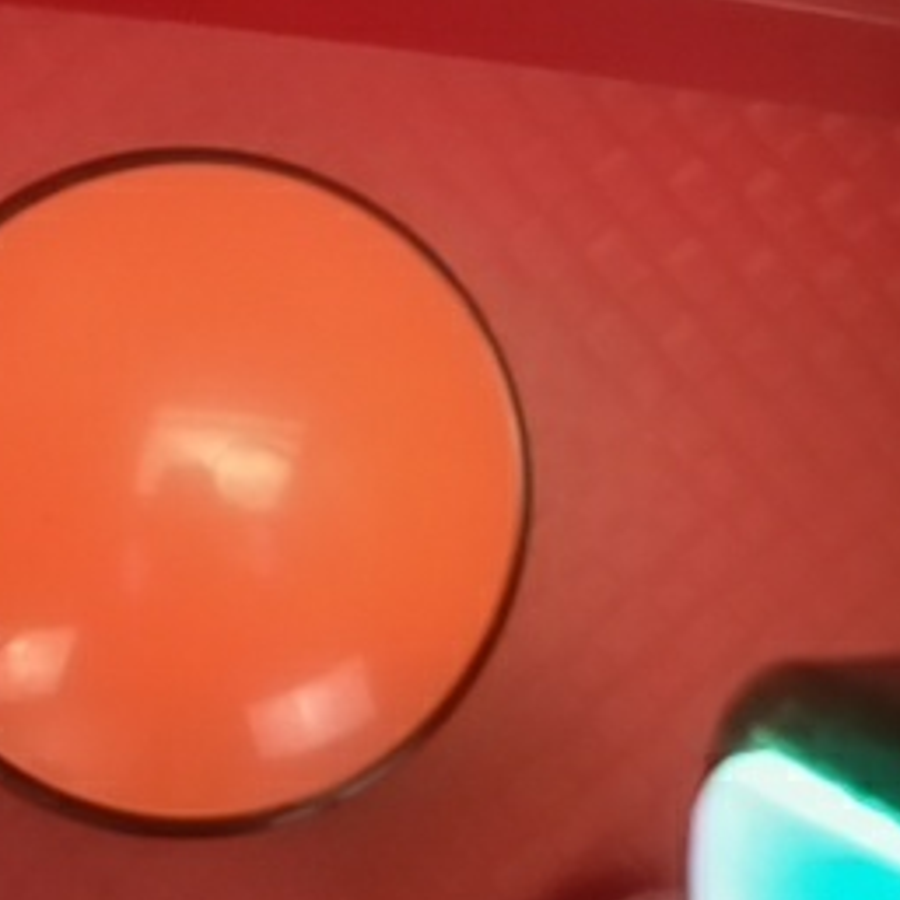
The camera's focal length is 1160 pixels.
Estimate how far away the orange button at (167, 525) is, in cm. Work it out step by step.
Real size: about 7.1 cm
Edge pixels: (23, 775), (354, 202)
Apparent size = sqrt((354 - 23)^2 + (775 - 202)^2) = 662 px
Depth = focal length * real size / apparent size = 1160 * 7.1 / 662 = 12.4 cm
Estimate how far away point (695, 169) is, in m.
0.166
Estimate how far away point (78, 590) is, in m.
0.122
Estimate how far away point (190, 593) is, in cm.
12.3
